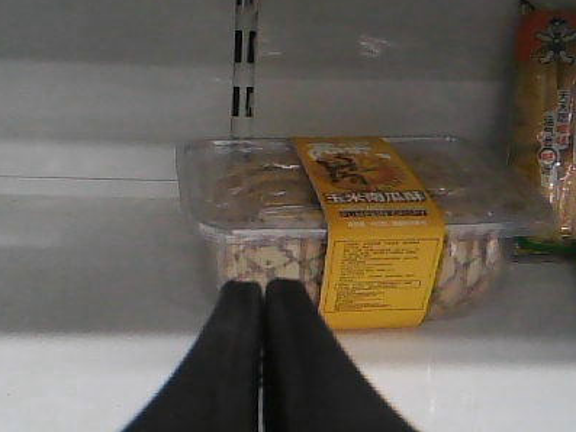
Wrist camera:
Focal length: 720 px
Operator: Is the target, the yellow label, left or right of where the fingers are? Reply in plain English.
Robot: That's right.
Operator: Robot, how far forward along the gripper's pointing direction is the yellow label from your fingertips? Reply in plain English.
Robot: Still 30.2 centimeters.
